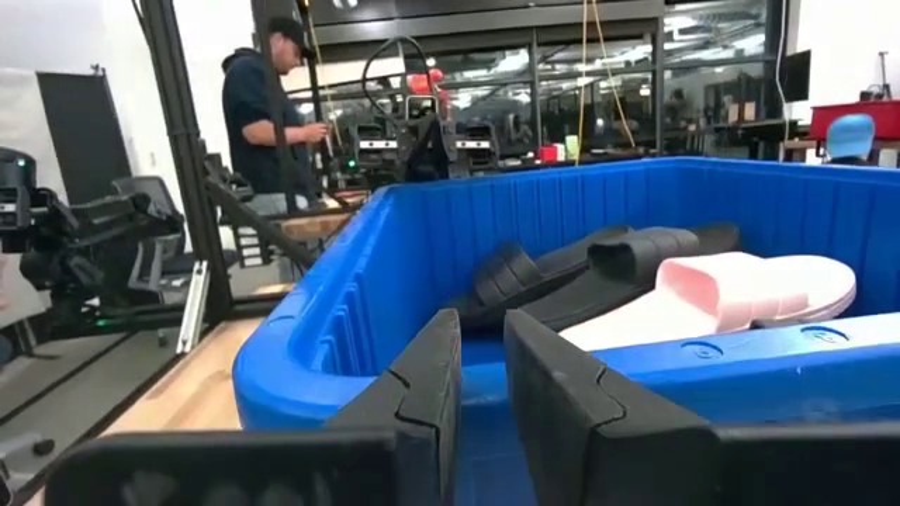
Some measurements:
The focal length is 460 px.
Poking the black slide near (626, 257) so it moves toward the image's vertical centre line: left or right side?
right
Suppose the pink slide near (726, 290) gets flicked horizontally so it leaves the picture as soon as possible. Does it go right or left?
right
Is more or less of the black slide near (626, 257) found on the photo's left half than on its right half?
less
Suppose the arm on whichever side of the frame is closer handles the bin near (813, 371). Is that the right-side arm?
yes
